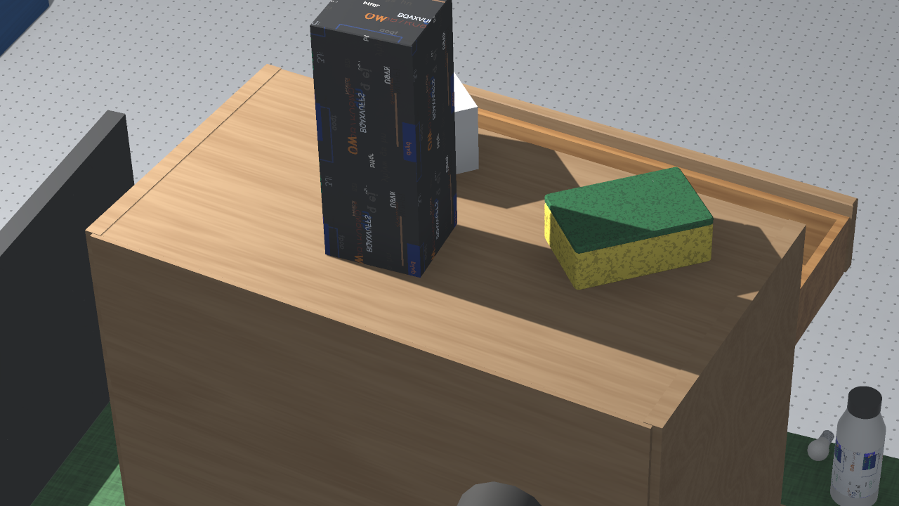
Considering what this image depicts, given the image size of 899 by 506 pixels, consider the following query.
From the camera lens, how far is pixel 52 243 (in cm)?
225.1

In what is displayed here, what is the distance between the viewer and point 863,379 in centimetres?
329.8

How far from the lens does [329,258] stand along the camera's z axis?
1.727 meters

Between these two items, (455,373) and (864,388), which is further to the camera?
(864,388)

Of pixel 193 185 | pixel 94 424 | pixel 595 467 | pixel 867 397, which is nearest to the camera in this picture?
pixel 595 467

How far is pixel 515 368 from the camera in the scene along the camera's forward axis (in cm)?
162.4

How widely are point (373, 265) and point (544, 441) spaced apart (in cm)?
19.2

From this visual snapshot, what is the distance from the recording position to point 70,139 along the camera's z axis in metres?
3.801

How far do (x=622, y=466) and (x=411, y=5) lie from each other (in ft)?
1.145

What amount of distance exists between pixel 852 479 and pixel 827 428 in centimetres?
109.7

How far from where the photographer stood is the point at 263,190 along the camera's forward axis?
1.794 metres

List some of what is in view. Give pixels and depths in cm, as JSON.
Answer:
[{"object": "box", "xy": [385, 130], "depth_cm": 163.5}, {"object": "sponge", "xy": [628, 228], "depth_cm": 168.2}]

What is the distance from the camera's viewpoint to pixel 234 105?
1886 mm

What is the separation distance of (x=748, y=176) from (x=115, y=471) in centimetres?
67.2

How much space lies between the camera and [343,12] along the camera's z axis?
1.618m

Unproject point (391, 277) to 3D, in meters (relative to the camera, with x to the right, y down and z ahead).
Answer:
(-0.042, 0.018, 1.707)

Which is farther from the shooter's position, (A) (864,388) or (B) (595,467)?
(A) (864,388)

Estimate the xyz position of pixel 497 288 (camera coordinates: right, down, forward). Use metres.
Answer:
(0.035, 0.026, 1.695)
